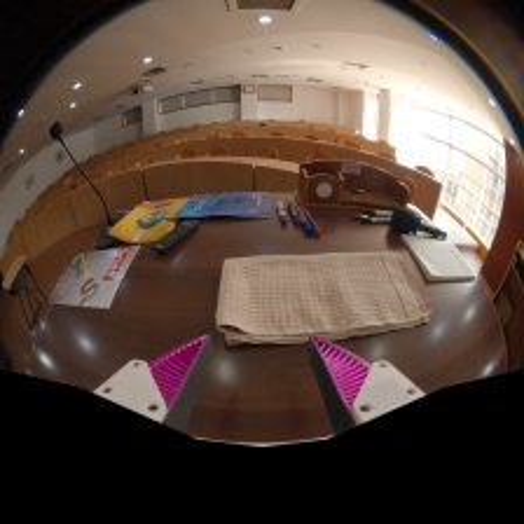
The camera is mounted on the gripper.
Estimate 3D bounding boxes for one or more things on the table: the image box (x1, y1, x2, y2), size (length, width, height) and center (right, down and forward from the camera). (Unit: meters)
1. beige checkered cloth: [215, 253, 430, 346]; [0.372, 0.182, 0.040]; [0.123, 0.044, 0.323] m

